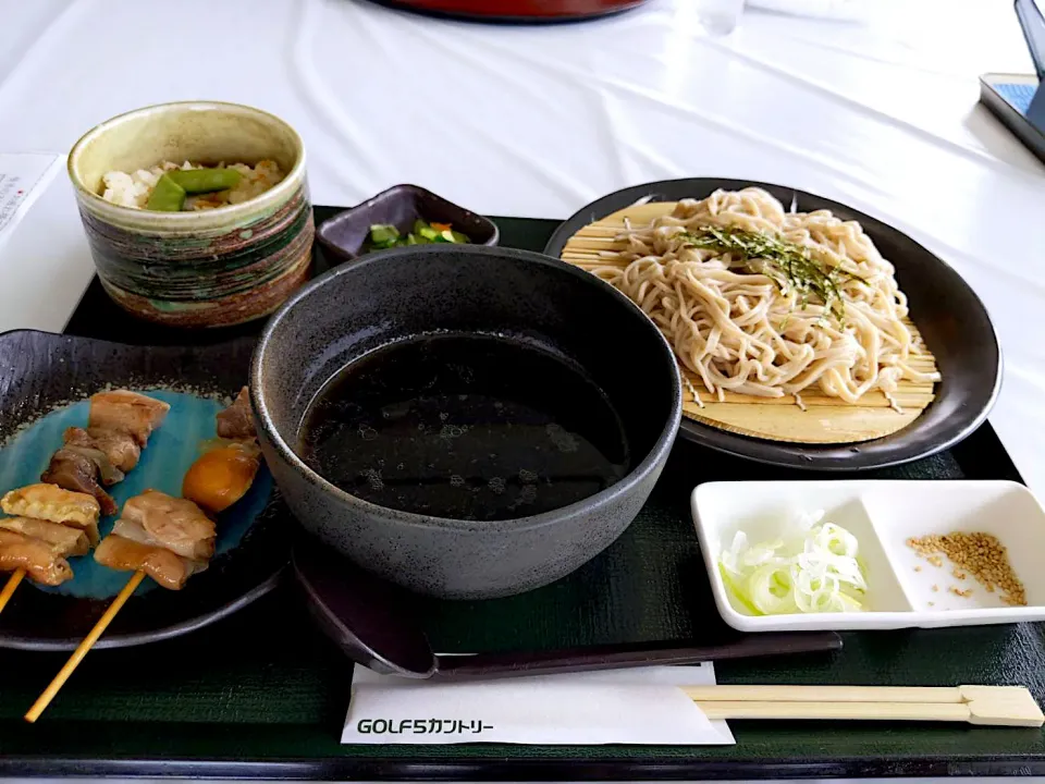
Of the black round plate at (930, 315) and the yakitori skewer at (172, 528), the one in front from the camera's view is the yakitori skewer.
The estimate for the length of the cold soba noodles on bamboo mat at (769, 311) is 6 in.
